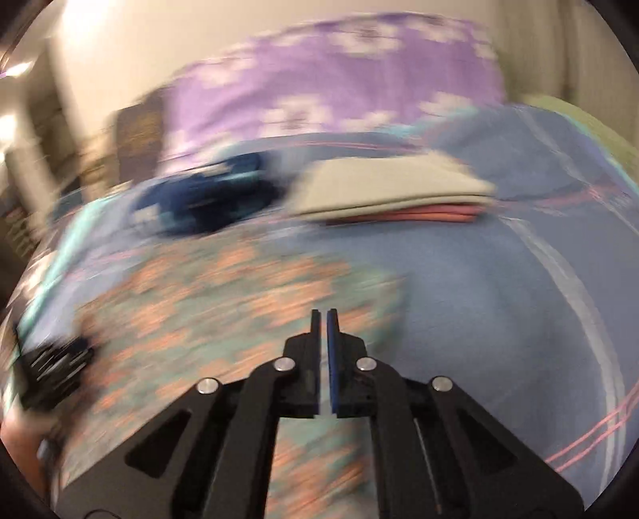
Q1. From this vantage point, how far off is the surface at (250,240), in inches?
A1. 10.3 in

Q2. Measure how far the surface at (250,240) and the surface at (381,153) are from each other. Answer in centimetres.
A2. 38.0 cm

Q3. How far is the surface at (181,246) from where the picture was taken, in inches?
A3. 11.4 in

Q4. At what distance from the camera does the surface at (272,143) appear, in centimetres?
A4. 58.3 cm

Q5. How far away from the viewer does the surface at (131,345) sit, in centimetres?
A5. 18.7 cm

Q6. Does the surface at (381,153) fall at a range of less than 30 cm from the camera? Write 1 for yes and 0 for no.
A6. 0

